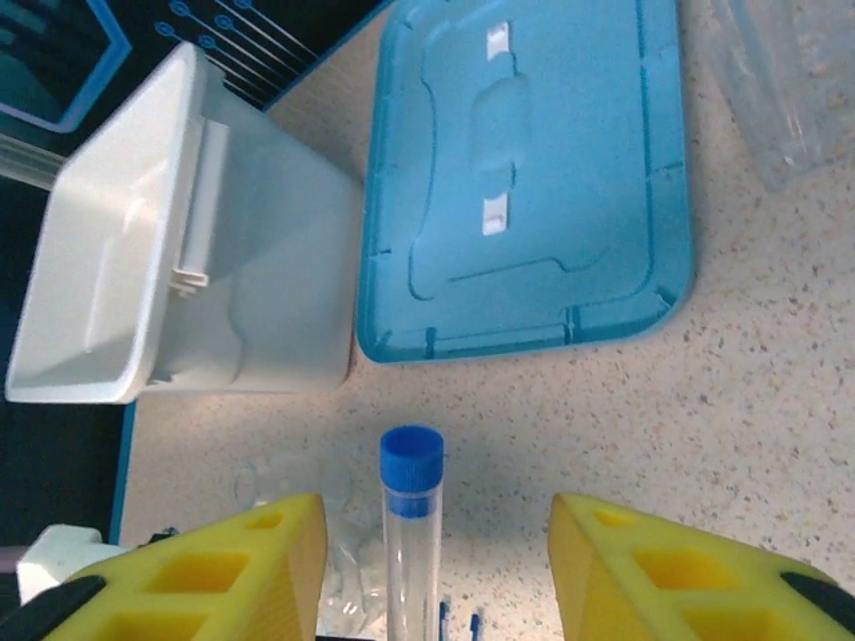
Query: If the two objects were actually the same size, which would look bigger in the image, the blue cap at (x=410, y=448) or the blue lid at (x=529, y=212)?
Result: the blue cap
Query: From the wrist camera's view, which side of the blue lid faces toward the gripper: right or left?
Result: left
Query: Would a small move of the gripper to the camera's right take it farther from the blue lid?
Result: no
